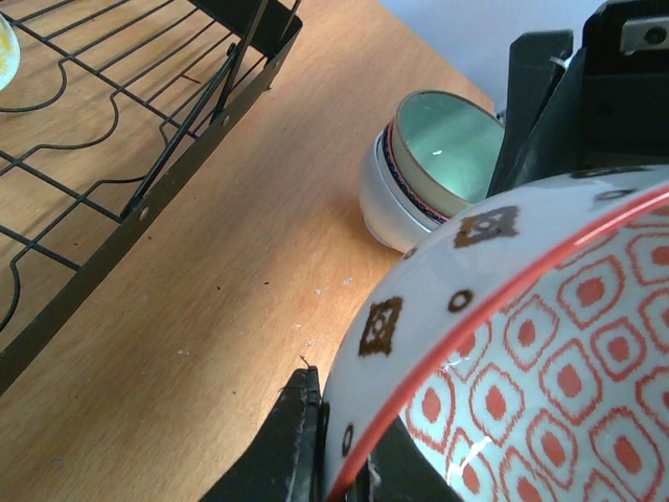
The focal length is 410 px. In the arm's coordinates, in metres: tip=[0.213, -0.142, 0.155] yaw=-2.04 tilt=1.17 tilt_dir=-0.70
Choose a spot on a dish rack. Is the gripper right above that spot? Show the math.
Dish rack: pixel (182, 67)
Spot straight below the gripper: (333, 393)
Error right in the image ≈ -0.078 m
Error up in the image ≈ 0.302 m
Image right, in the arm's axes = (cos(yaw), sin(yaw)) = (cos(-2.04), sin(-2.04)) = (-0.452, -0.892)
Image up, in the arm's axes = (-sin(yaw), cos(yaw)) = (0.892, -0.452)
Move = error right × image right + error up × image up = -0.078 × (-0.452, -0.892) + 0.302 × (0.892, -0.452) = (0.305, -0.067) m
New position = tip + move = (0.213, -0.142) + (0.305, -0.067) = (0.518, -0.209) m
Length of the move = √(0.305² + (-0.067)²) = 0.312 m
Lined up (within 0.02 m)? 0.312 ≥ 0.02, so no
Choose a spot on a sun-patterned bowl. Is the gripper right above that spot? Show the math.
Sun-patterned bowl: pixel (514, 335)
Spot straight below the gripper: (333, 393)
Error right in the image ≈ 0.048 m
Error up in the image ≈ 0.020 m
Image right, in the arm's axes = (cos(yaw), sin(yaw)) = (cos(-2.04), sin(-2.04)) = (-0.452, -0.892)
Image up, in the arm's axes = (-sin(yaw), cos(yaw)) = (0.892, -0.452)
Move = error right × image right + error up × image up = 0.048 × (-0.452, -0.892) + 0.020 × (0.892, -0.452) = (-0.004, -0.052) m
New position = tip + move = (0.213, -0.142) + (-0.004, -0.052) = (0.209, -0.194) m
Length of the move = √((-0.004)² + (-0.052)²) = 0.052 m
Lined up (within 0.02 m)? 0.052 ≥ 0.02, so no
